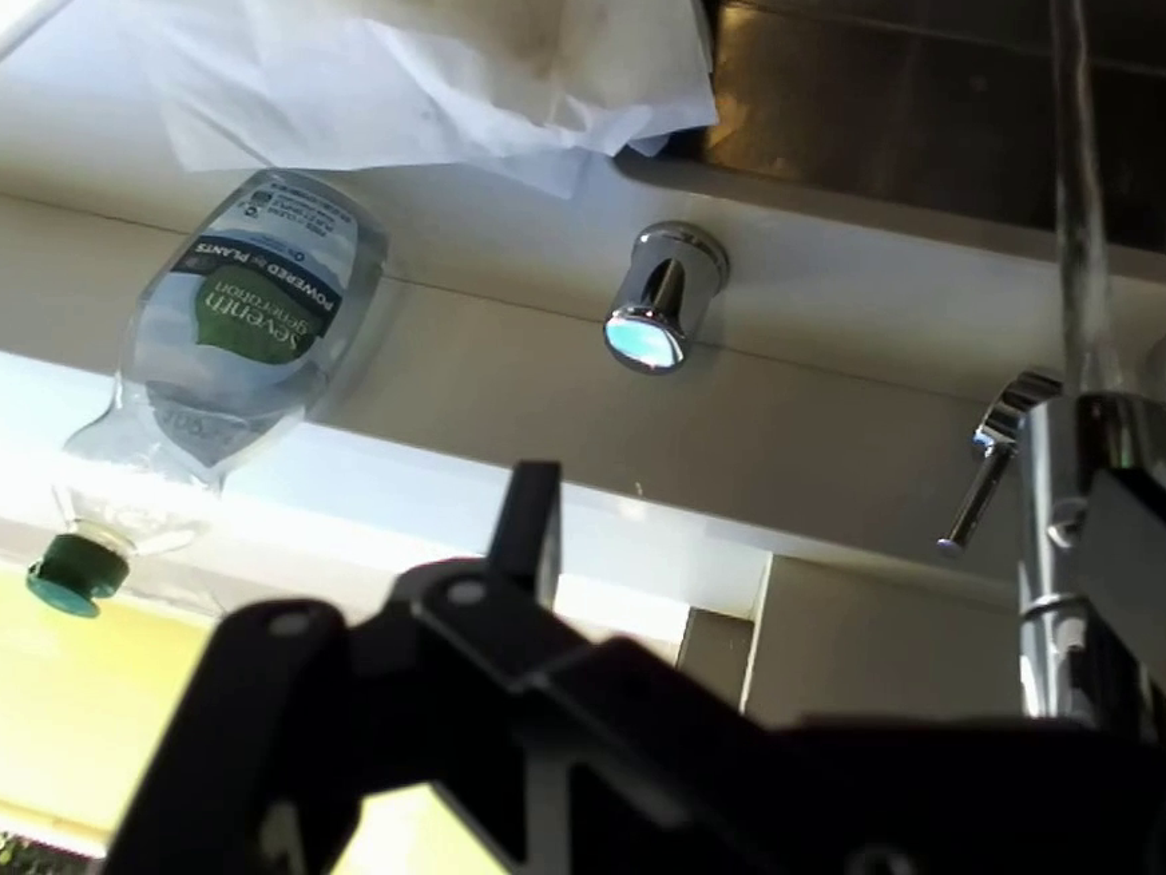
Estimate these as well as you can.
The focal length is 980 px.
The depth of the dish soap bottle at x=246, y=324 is 43 cm.
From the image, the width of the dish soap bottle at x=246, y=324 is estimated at 7 cm.
